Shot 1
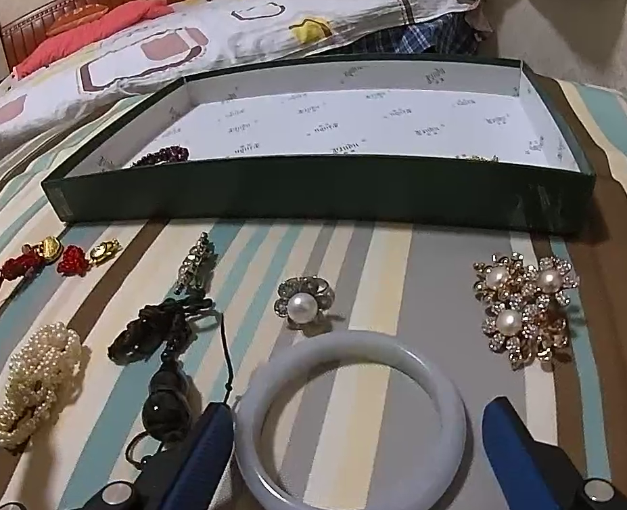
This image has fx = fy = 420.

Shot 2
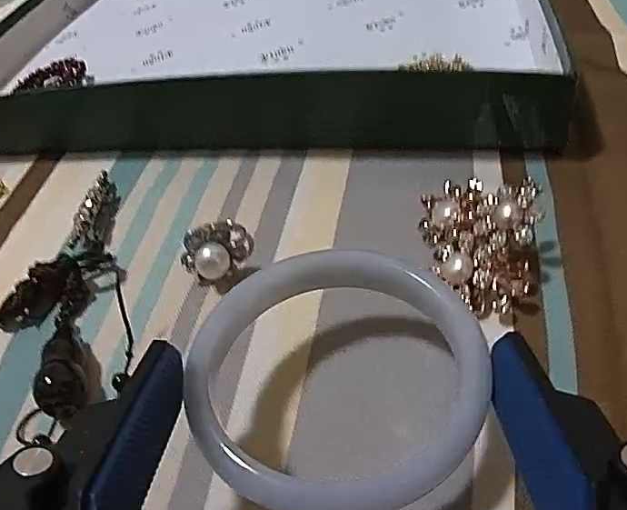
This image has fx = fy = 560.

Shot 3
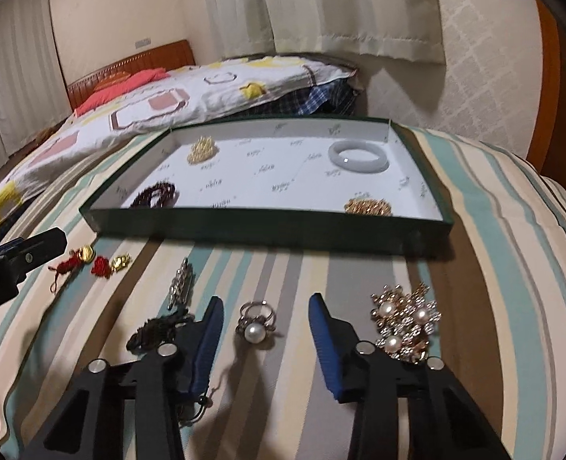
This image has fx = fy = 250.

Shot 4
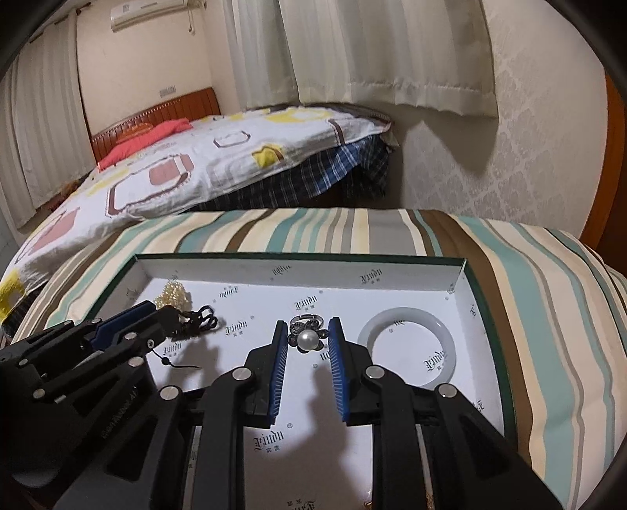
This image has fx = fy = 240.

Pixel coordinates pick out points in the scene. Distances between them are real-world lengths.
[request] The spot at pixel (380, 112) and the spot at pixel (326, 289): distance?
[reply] 80.4 cm
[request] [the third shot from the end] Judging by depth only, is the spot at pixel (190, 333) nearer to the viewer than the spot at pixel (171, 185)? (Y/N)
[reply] Y
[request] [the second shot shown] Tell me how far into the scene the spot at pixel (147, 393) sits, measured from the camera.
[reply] 10.0 cm
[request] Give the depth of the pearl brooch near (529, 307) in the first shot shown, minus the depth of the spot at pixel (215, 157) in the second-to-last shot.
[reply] -17.0 cm
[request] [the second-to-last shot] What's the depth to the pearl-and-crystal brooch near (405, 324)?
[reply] 11.1 cm
